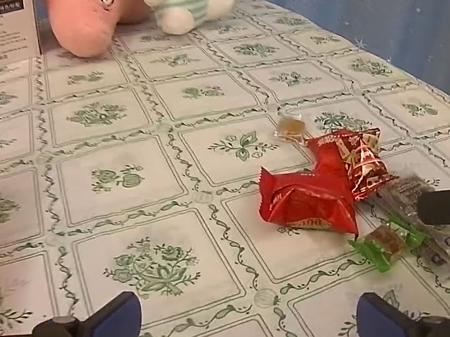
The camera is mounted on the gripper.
width of the red foil packet at (308, 200) in scene:
35mm
the red foil packet at (308, 200) z-depth:
249mm
est. length of the red foil packet at (308, 200):
56mm
